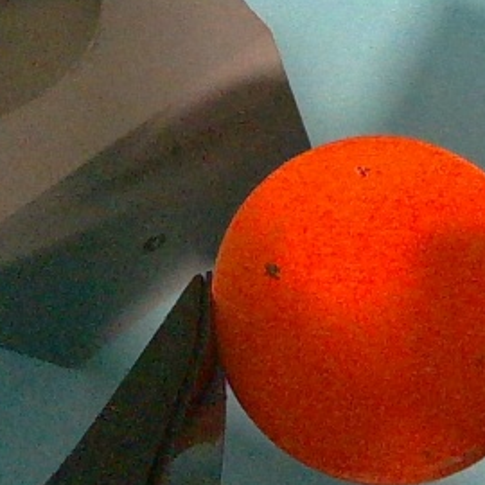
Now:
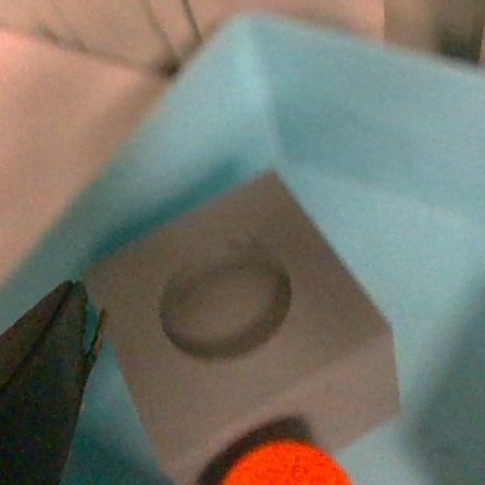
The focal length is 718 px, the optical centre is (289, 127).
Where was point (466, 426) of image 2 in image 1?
hidden
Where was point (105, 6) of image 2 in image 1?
out of view
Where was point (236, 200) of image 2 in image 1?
out of view
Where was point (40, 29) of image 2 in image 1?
out of view
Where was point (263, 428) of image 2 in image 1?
[72, 222]
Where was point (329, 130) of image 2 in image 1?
out of view
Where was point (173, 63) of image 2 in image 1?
out of view
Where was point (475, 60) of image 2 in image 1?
out of view
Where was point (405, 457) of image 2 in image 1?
hidden
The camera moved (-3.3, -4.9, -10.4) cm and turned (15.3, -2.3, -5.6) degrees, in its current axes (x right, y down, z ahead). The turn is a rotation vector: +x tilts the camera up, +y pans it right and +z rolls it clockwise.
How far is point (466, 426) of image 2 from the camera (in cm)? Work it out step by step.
In image 1: hidden, so can't triangulate
Depth by eye: about 30.2 cm
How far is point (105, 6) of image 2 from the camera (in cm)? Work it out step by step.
In image 1: out of view, so can't triangulate
Depth by eye: about 42.0 cm
